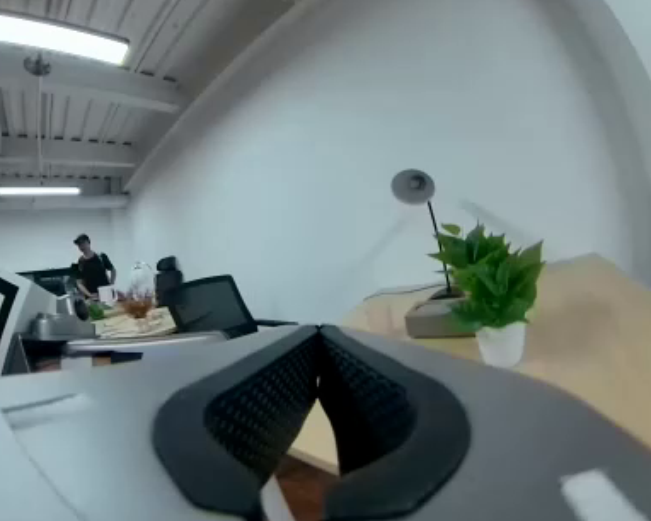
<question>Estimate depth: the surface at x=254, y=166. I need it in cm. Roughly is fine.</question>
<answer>168 cm.</answer>
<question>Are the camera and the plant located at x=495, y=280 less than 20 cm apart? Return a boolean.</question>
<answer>False</answer>
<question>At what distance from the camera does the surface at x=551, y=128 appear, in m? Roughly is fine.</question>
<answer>0.75 m.</answer>
